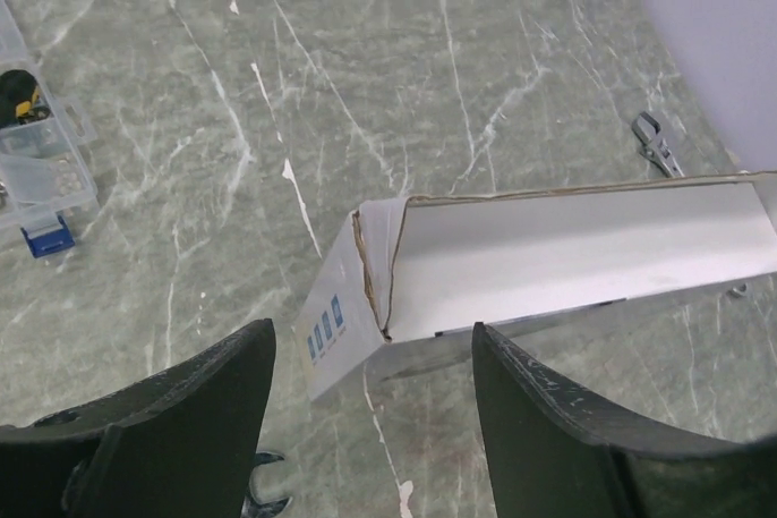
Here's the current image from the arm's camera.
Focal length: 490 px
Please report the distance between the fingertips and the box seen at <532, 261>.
~113mm

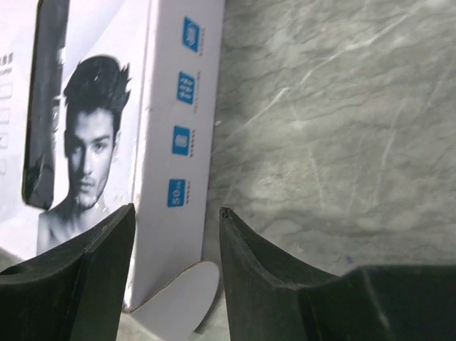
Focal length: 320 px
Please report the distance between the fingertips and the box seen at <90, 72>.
~98mm

